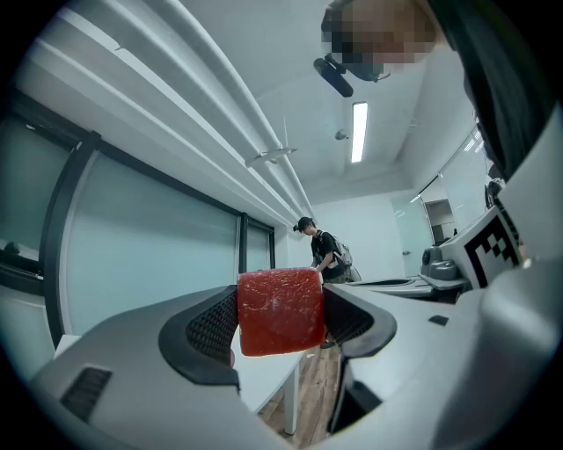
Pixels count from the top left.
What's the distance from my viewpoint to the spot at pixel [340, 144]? approximately 2.360 m
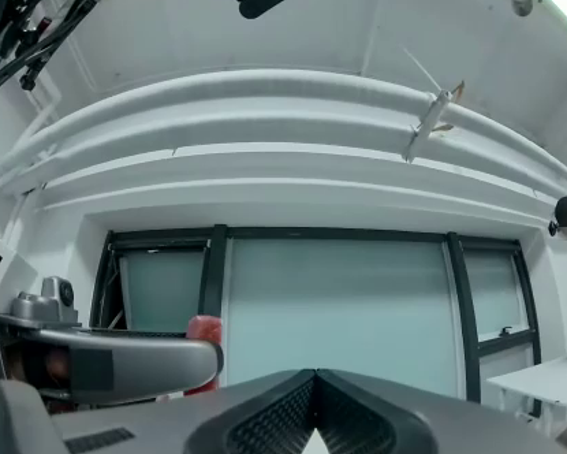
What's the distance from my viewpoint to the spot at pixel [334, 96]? approximately 0.773 m
